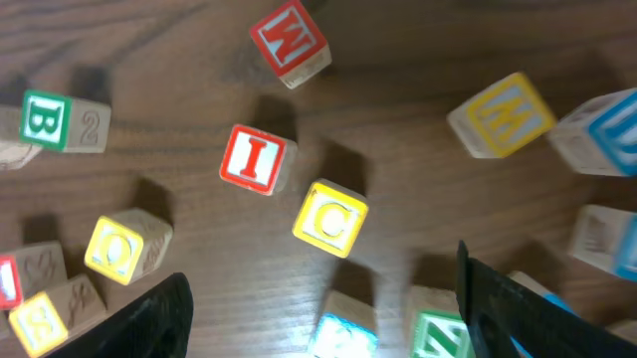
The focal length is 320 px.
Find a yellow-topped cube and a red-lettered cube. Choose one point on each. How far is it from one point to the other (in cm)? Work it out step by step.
Yellow-topped cube: pixel (332, 214), depth ≈ 16.2 cm
Red-lettered cube: pixel (286, 35), depth ≈ 16.1 cm
Difference in the image plane ≈ 9.3 cm
Depth difference = 16.2 - 16.1 = 0.1 cm
Total distance = √(difference in the image plane² + depth difference²) = √(9.3² + 0.1²) = 9.3 cm
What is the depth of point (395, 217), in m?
0.189
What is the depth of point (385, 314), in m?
0.193
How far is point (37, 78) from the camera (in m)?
0.212
